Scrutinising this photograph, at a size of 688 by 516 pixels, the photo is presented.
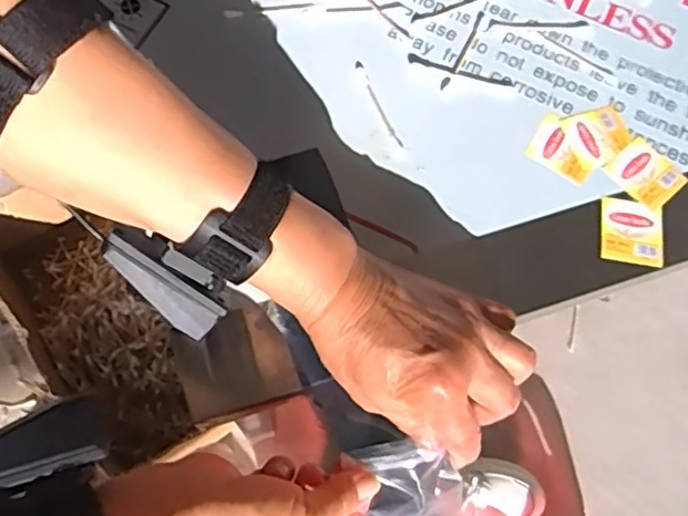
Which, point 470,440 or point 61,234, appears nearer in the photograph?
point 470,440

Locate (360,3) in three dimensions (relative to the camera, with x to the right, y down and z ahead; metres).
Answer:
(0.012, -0.185, 0.466)

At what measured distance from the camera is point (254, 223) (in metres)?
0.288

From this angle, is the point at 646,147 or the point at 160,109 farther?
the point at 646,147

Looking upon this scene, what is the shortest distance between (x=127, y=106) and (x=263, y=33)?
219mm

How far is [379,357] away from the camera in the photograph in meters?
0.315

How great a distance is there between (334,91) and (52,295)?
54.2 cm

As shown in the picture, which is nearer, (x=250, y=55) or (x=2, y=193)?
(x=250, y=55)

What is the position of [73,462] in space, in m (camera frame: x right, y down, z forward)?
(-0.117, 0.089, 0.273)

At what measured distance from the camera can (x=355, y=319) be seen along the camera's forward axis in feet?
1.043

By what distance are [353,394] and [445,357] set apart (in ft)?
0.185

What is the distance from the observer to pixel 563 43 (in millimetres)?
468

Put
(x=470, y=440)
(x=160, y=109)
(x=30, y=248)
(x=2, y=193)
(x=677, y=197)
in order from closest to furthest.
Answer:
1. (x=160, y=109)
2. (x=470, y=440)
3. (x=677, y=197)
4. (x=2, y=193)
5. (x=30, y=248)

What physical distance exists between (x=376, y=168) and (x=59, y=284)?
55.5cm

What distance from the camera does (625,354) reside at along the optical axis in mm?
882

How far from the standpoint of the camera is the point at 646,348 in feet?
2.910

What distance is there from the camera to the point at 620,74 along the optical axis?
462mm

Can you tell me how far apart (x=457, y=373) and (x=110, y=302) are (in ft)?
1.775

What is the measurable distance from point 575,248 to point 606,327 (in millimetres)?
526

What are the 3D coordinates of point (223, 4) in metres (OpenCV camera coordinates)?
(-0.087, -0.181, 0.456)

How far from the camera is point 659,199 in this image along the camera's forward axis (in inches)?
16.93

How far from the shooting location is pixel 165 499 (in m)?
0.283

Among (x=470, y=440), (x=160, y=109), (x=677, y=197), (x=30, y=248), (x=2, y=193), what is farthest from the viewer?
(x=30, y=248)
